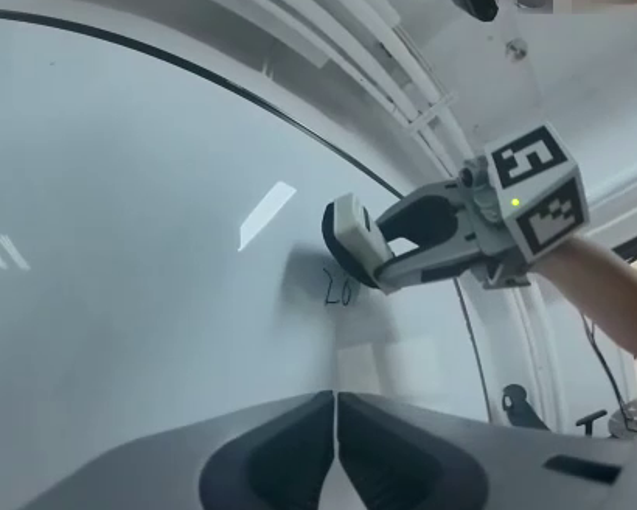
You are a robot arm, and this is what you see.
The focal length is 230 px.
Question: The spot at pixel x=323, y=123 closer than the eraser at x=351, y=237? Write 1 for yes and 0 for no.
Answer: 0

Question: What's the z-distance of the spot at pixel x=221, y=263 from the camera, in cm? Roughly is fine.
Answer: Around 17 cm.

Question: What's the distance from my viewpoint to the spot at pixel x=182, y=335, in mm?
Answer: Close to 134 mm.

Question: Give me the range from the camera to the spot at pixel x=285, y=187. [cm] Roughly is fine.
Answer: Maybe 27 cm.

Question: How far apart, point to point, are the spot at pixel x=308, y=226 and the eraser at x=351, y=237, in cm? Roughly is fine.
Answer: Approximately 8 cm.

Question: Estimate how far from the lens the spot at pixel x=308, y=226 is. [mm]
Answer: Close to 263 mm.

